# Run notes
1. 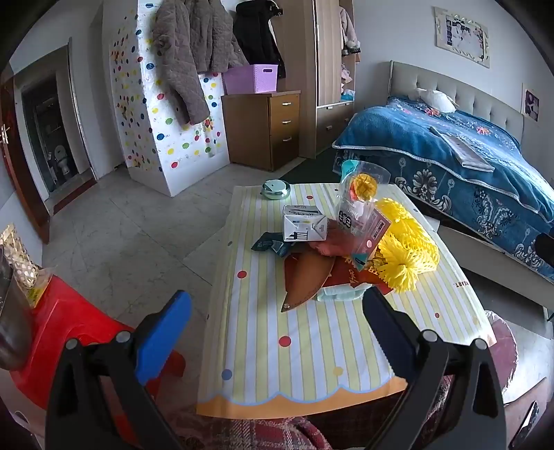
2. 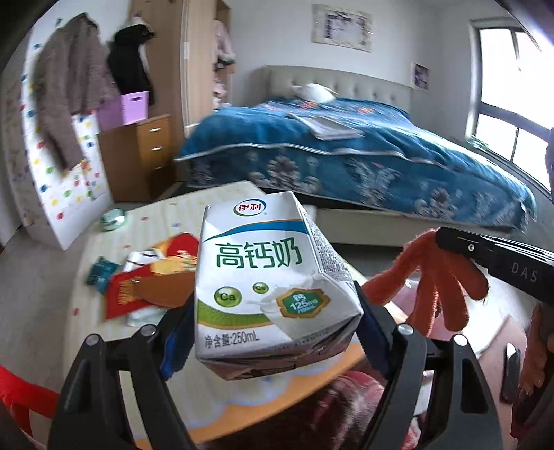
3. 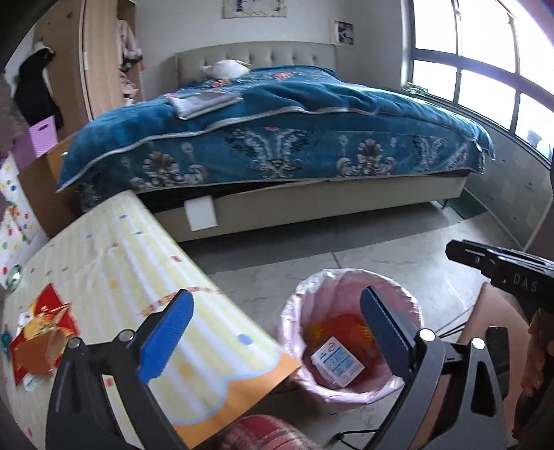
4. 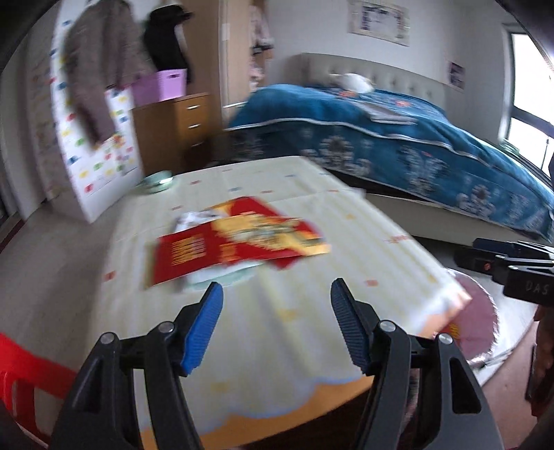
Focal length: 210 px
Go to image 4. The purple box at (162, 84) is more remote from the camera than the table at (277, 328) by 0.80m.
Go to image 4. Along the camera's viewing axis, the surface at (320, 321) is 0.18m out.
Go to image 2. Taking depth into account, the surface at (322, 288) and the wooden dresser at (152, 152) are 1.54m apart.
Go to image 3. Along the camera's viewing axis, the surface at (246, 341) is 0.18m out.
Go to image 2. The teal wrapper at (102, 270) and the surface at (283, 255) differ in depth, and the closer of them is the surface at (283, 255).
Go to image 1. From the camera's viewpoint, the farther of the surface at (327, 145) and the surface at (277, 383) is the surface at (327, 145).
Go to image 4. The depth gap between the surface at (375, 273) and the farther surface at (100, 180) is 0.79m.
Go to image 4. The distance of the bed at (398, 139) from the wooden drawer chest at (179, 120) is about 1.24m.
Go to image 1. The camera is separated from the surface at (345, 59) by 1.73m.
